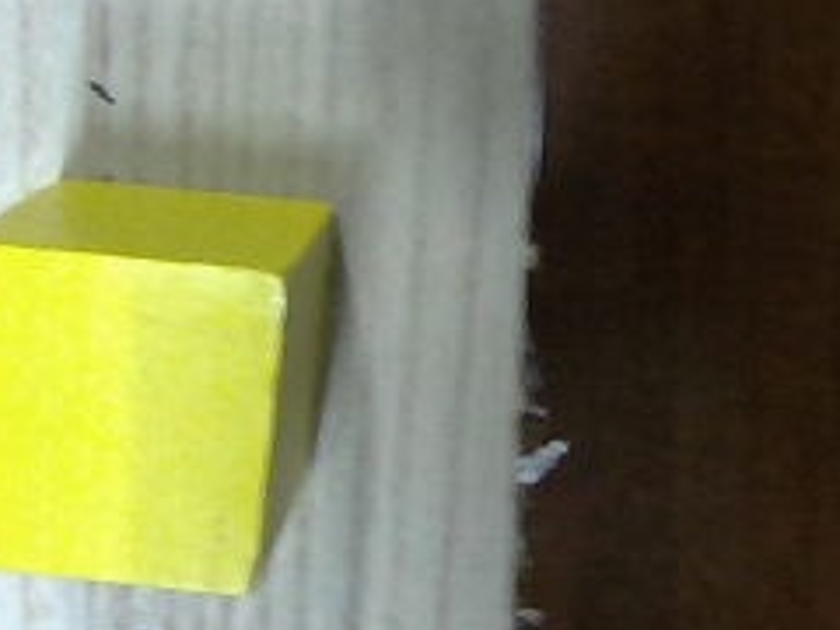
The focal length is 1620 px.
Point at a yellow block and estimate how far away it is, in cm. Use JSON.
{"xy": [134, 383], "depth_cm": 24.0}
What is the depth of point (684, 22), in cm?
19.4
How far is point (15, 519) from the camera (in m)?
0.241
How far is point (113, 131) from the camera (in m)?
0.282
